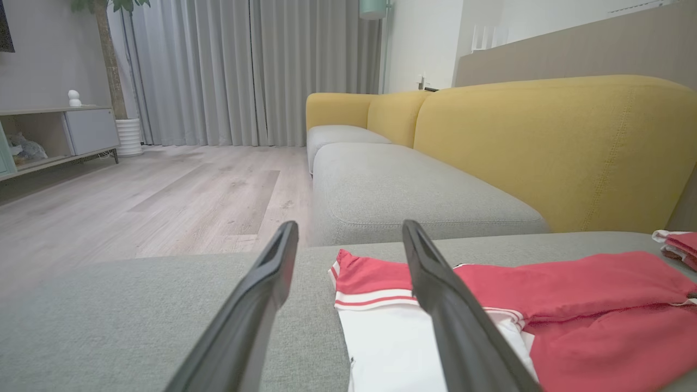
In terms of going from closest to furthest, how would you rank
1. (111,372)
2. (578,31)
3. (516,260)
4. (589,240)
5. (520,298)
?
(111,372)
(520,298)
(516,260)
(589,240)
(578,31)

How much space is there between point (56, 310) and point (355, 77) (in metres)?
3.566

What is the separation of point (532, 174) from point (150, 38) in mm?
3933

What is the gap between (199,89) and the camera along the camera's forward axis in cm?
313.4

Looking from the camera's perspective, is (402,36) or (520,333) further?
(402,36)

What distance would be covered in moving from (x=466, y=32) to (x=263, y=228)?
1664 millimetres

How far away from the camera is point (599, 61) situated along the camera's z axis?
0.825 m

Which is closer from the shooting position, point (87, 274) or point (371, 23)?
point (87, 274)

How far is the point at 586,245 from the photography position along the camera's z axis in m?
0.413

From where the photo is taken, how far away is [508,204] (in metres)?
0.650

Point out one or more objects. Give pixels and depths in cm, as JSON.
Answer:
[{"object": "yellow backrest", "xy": [544, 141], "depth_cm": 71.2}, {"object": "garment", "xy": [572, 283], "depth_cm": 27.3}]

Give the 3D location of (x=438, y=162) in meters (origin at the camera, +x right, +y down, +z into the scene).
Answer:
(0.359, -0.180, 1.061)

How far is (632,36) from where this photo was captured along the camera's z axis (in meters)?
0.724

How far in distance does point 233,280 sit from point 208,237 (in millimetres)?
974

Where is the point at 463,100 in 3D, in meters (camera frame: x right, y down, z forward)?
(0.486, -0.452, 1.116)

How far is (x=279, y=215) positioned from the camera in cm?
139.6

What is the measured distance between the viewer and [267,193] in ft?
5.603

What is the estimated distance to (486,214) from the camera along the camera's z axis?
24.01 inches
